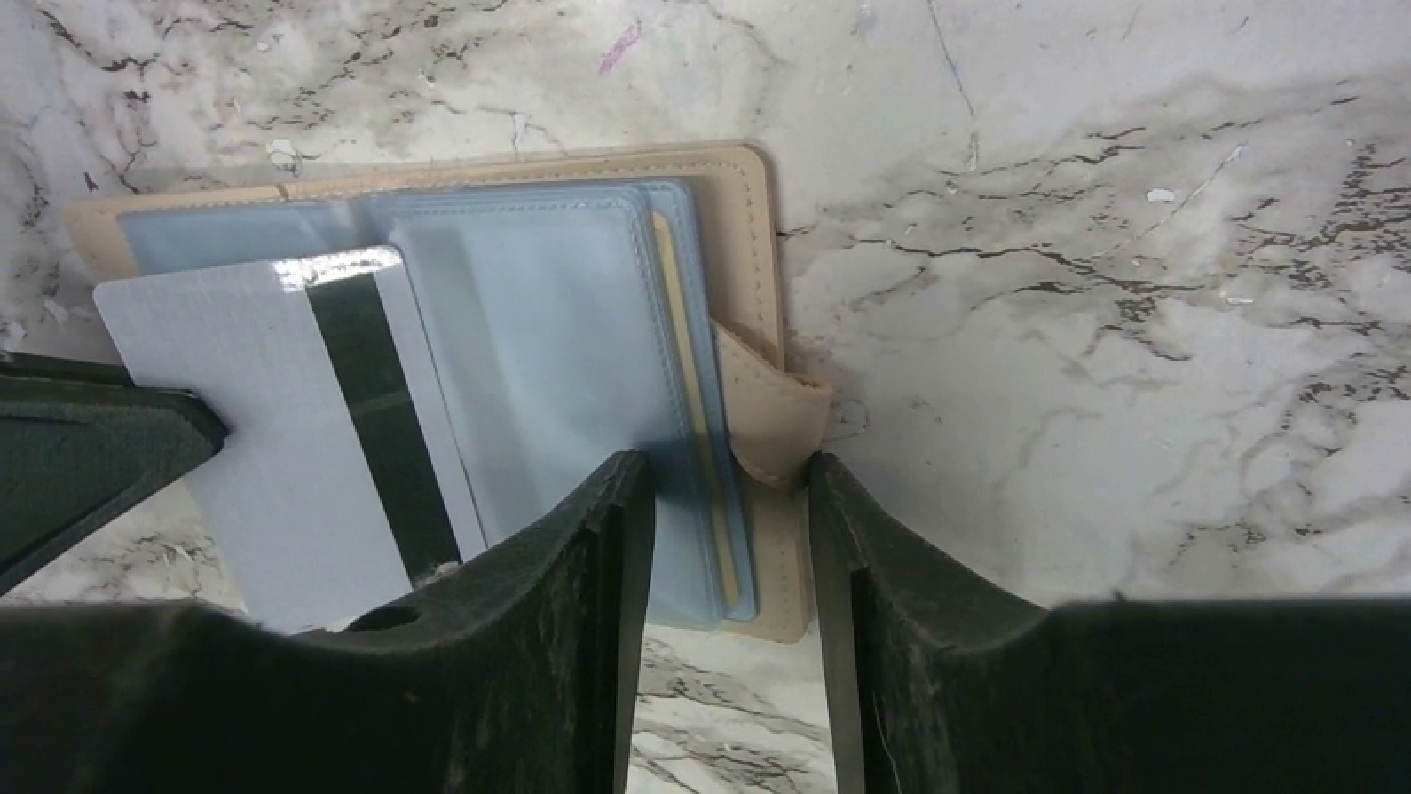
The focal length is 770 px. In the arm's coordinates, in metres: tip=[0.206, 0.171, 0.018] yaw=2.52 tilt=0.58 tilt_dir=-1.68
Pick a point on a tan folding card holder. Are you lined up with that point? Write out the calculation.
Tan folding card holder: pixel (776, 402)
Spot straight below the gripper: (730, 470)
Offset right in the picture ≈ 0.011 m
Offset up in the picture ≈ 0.016 m
Picture right, in the arm's axes = (cos(yaw), sin(yaw)) = (cos(2.52), sin(2.52)) = (-0.813, 0.582)
Picture up, in the arm's axes = (-sin(yaw), cos(yaw)) = (-0.582, -0.813)
Move = offset right × picture right + offset up × picture up = 0.011 × (-0.813, 0.582) + 0.016 × (-0.582, -0.813) = (-0.018, -0.007) m
New position = tip + move = (0.206, 0.171) + (-0.018, -0.007) = (0.188, 0.164) m
Distance to move = √((-0.018)² + (-0.007)²) = 0.019 m
Lined up (within 0.02 m)? 0.019 < 0.02, so yes
